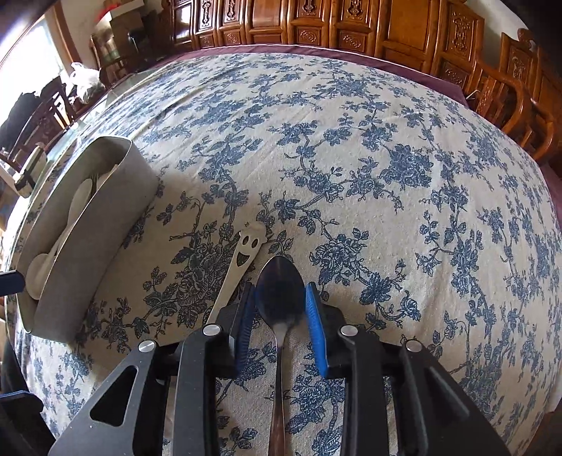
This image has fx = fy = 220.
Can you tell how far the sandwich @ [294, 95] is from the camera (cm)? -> This image doesn't seem to have a sandwich in it.
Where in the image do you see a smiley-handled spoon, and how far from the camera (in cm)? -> [239, 259], 14 centimeters
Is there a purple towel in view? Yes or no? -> no
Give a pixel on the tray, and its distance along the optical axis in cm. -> [102, 228], 13 centimeters
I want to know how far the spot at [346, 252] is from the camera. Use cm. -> 14 centimeters
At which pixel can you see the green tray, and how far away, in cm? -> I can't tell, because I don't see any green tray.
